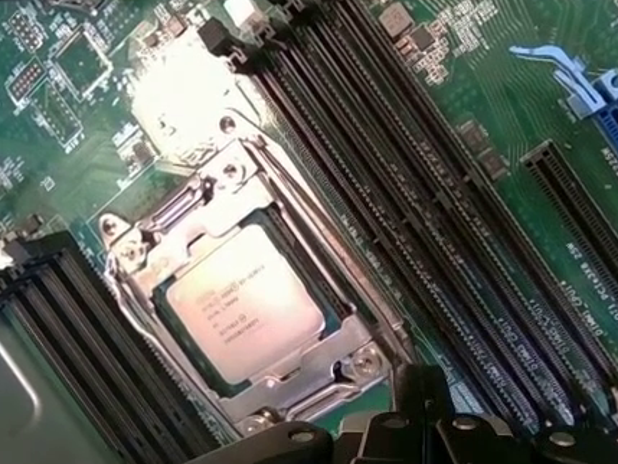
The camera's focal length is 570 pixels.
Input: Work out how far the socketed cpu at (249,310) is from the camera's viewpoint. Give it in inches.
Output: 6.9 in or so.
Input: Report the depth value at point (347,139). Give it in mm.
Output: 157 mm, roughly.
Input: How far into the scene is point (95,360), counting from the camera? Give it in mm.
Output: It's roughly 206 mm from the lens.
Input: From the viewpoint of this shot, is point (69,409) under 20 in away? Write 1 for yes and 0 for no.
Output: 1
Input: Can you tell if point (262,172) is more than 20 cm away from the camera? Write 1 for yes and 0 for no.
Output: 0
